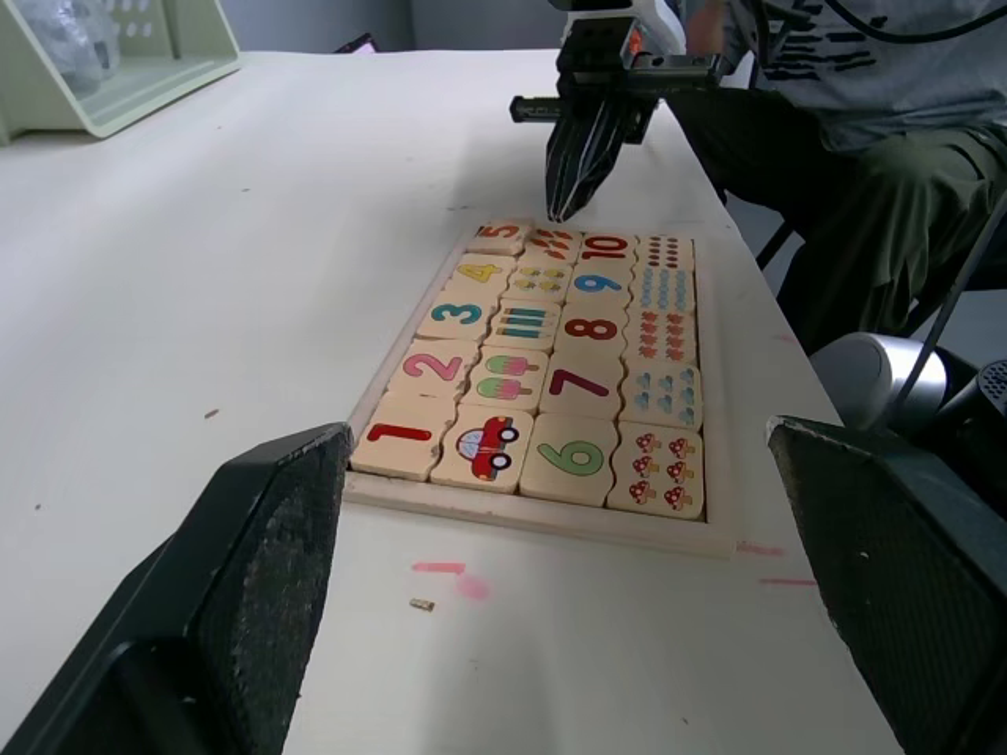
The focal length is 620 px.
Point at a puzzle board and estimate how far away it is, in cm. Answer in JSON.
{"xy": [543, 397], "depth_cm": 22.2}
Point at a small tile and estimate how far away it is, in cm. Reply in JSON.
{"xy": [400, 441], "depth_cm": 20.7}
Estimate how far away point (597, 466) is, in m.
0.197
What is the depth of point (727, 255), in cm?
31.5
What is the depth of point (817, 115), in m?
0.974
